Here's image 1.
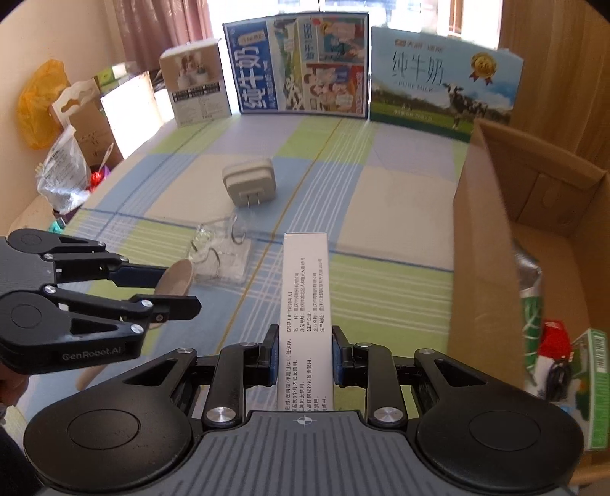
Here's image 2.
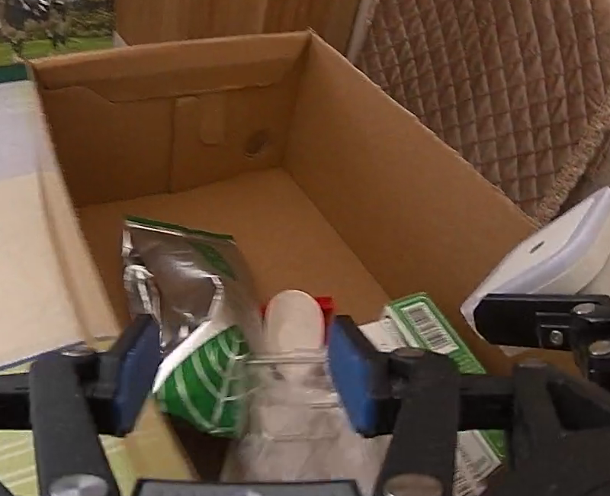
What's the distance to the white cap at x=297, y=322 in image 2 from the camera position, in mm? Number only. 332
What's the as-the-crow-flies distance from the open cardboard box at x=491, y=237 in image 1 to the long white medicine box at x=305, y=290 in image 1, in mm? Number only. 151
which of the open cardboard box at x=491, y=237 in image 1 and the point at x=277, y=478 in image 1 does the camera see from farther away open cardboard box at x=491, y=237 in image 1
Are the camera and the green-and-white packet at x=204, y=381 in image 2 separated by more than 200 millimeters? yes
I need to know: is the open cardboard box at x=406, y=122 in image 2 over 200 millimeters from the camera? yes
